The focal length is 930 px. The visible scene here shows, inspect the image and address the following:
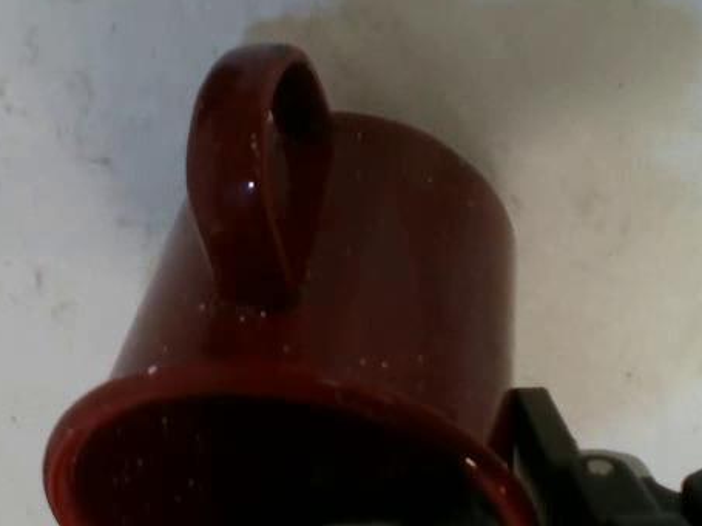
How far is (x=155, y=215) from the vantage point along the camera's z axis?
0.882 feet

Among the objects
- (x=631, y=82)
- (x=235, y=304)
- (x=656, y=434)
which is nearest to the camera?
(x=235, y=304)

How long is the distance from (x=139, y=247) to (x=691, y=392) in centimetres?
16.3

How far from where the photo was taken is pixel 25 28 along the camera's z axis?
0.251 m

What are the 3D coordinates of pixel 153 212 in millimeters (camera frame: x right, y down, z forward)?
(-57, -15, 269)

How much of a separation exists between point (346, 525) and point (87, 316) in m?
0.177

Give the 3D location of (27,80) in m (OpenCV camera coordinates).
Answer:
(-0.089, -0.050, 0.257)

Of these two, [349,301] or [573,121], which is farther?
[573,121]

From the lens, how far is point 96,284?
0.929ft

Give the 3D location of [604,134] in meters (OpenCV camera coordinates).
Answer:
(0.063, -0.032, 0.237)

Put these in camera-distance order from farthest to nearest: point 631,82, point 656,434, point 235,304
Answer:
point 656,434
point 631,82
point 235,304

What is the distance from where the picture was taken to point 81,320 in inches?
11.43

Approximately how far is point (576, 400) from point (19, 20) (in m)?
0.187

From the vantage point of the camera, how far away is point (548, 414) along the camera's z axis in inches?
6.44

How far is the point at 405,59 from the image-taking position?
0.237 m

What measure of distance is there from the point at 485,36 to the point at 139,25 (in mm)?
89

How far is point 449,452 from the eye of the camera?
0.453ft

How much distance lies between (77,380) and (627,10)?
0.198m

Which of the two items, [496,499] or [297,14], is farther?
[297,14]

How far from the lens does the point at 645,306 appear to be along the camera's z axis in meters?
0.255

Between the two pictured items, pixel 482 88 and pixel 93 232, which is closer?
pixel 482 88

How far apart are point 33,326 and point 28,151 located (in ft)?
0.194

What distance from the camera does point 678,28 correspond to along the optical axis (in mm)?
223
